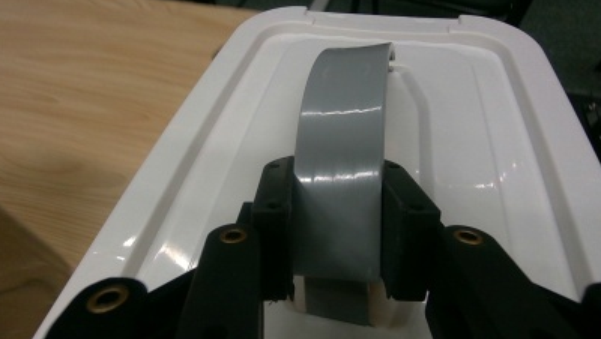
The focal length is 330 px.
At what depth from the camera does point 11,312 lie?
0.639 feet

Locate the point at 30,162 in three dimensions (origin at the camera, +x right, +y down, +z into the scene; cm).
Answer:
(-21.8, -0.5, 26.0)

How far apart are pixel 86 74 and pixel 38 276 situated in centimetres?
20.8

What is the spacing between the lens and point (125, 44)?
0.352 m

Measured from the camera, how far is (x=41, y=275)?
208 millimetres

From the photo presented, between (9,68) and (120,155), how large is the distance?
7.56 inches

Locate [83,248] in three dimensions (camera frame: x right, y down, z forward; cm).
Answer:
(-14.6, 5.3, 21.8)

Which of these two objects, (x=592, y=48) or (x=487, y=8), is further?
(x=592, y=48)

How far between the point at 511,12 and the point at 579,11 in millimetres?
1060

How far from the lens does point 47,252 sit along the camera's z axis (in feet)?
0.710

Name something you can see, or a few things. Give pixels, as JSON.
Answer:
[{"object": "white lid", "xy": [460, 141]}, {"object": "grey tape handle", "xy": [340, 149]}]

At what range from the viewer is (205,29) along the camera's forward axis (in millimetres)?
365

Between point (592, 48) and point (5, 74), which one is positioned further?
point (592, 48)

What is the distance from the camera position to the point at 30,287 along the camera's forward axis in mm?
203

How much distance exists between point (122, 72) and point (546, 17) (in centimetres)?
180.5

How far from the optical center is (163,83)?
1.027 ft

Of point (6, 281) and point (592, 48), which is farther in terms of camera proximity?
point (592, 48)

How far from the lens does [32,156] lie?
0.264 metres
